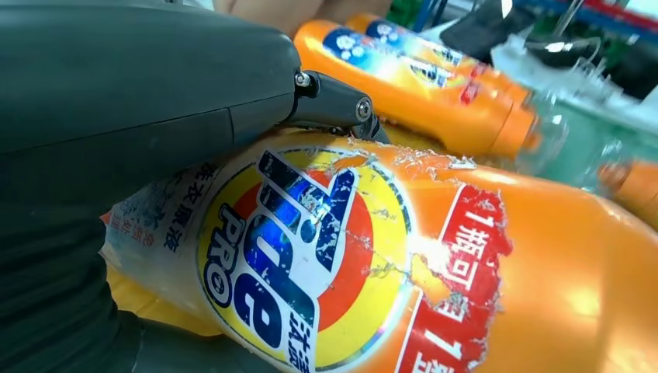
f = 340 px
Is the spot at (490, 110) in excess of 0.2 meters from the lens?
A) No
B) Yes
B)
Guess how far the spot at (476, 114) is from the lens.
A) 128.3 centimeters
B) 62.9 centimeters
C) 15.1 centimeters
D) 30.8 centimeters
D)
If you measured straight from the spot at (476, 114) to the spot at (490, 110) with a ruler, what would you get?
1.3 centimeters
